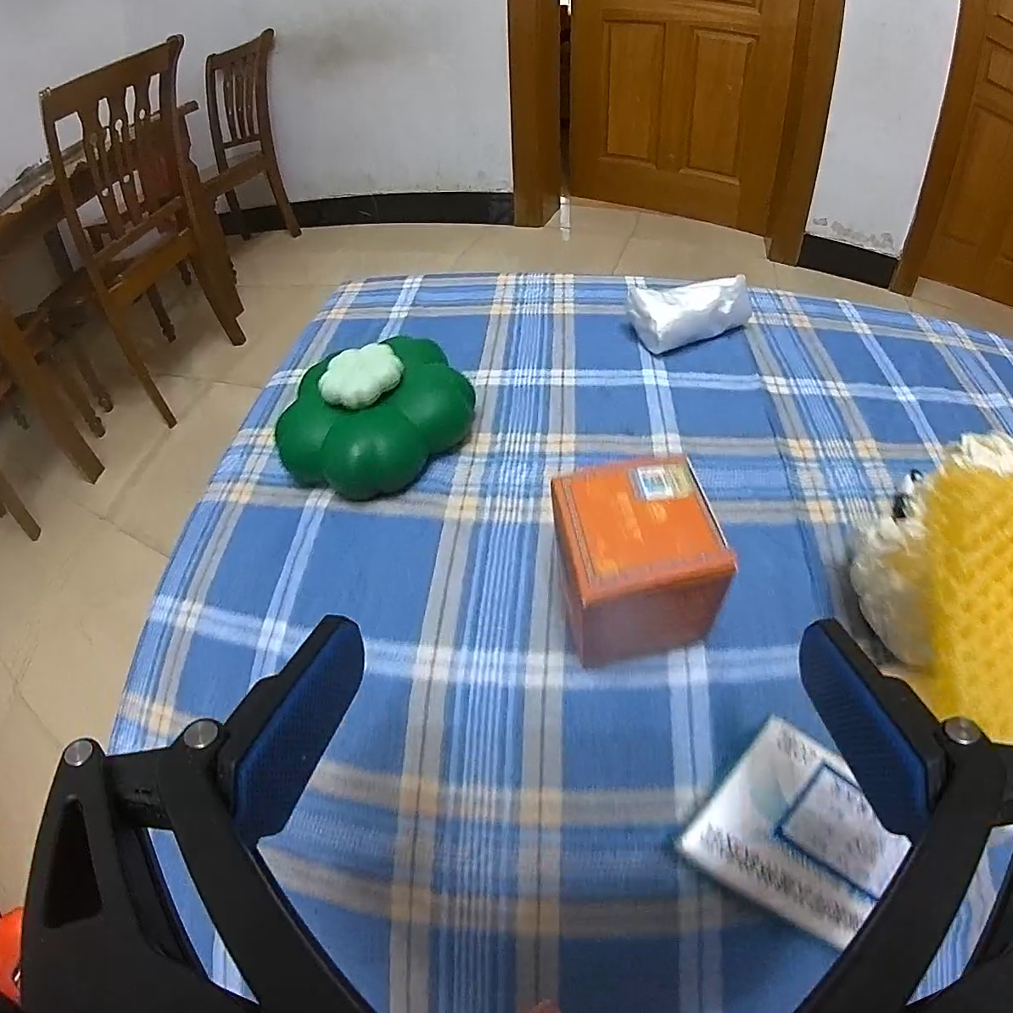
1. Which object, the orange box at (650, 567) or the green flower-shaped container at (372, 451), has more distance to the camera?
the green flower-shaped container
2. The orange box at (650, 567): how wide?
about 45 millimeters
